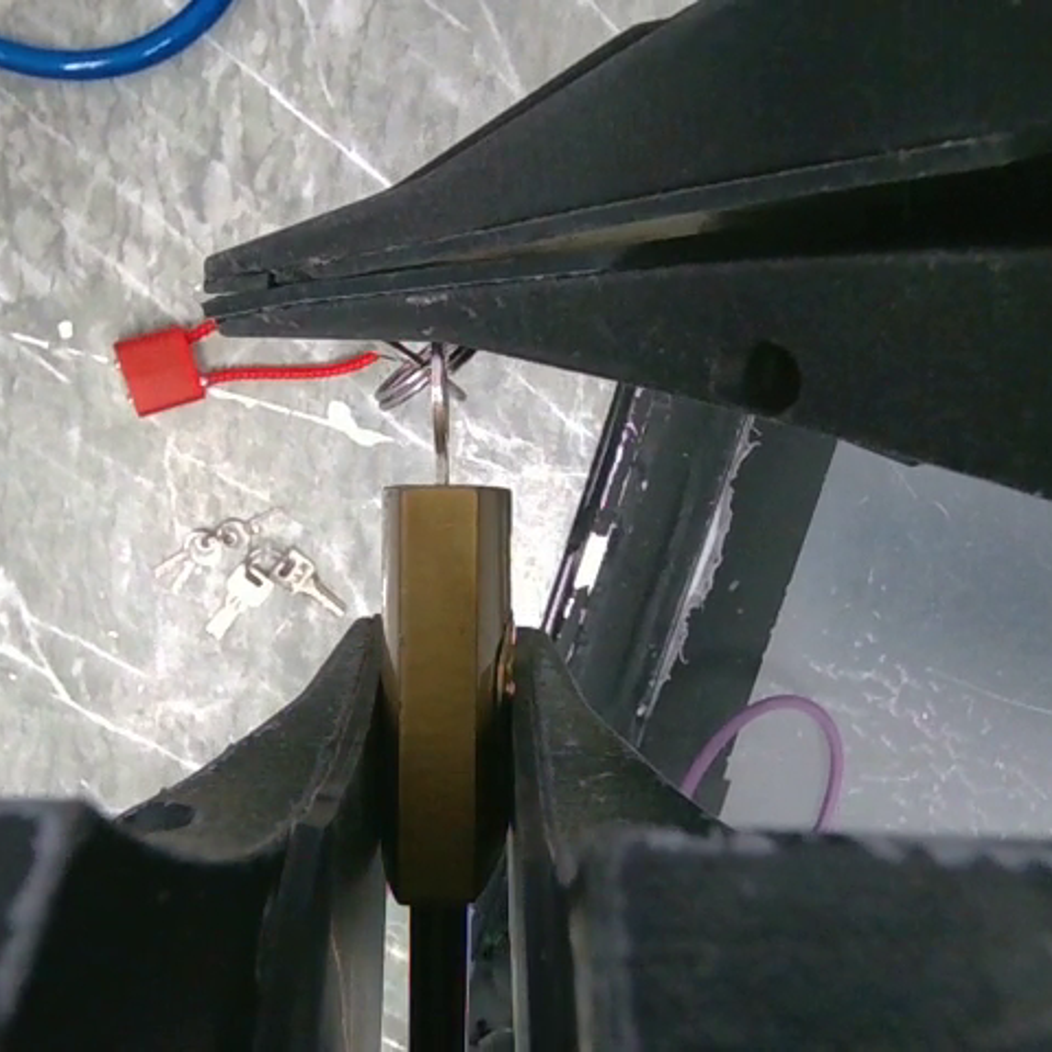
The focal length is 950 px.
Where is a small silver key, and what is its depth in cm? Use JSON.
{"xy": [248, 586], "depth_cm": 45.8}
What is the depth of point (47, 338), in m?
0.419
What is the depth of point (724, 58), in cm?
8.4
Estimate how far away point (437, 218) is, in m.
0.107
